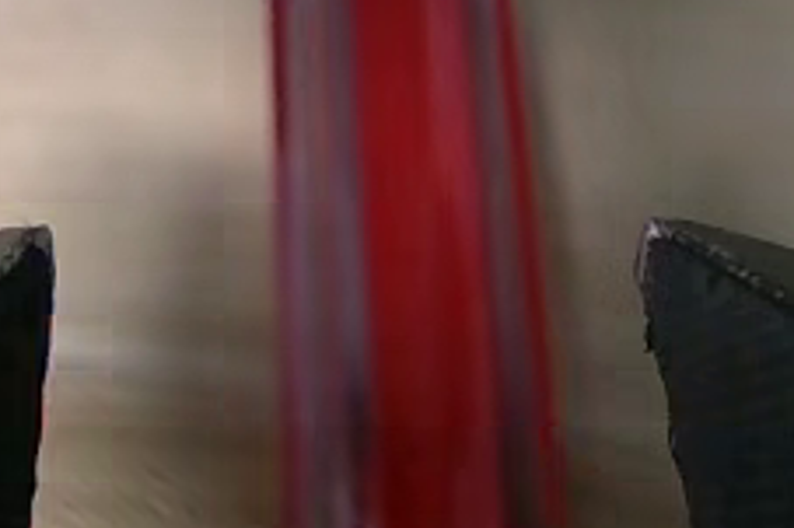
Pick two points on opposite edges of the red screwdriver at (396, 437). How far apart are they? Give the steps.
Actual size ≈ 2.3 cm
Opposite edges: (289, 441), (555, 433)
Apparent size = √((555 - 289)² + (441 - 433)²) = 266 px
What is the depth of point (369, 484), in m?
0.116
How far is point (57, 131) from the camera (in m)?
0.140
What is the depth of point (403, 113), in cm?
12.9
